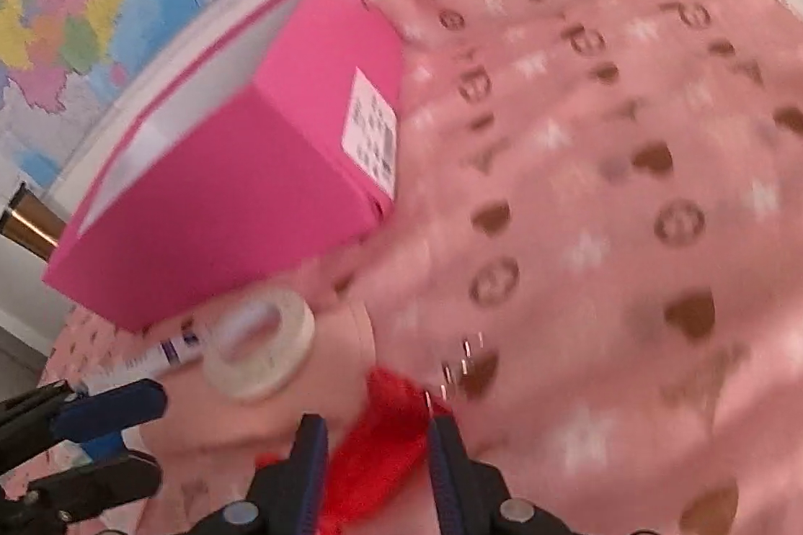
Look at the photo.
The tape roll less wide than 8 cm? (yes/no)
Yes
Estimate how far the tape roll near <251, 376> lies from the box near <263, 159> in the physical scene. (Unit: cm) Roughly is fine. Leave out the unit.
10
Give the depth of the tape roll relative to the camera. (Unit: cm) Roughly is fine. Leave out the unit.
18
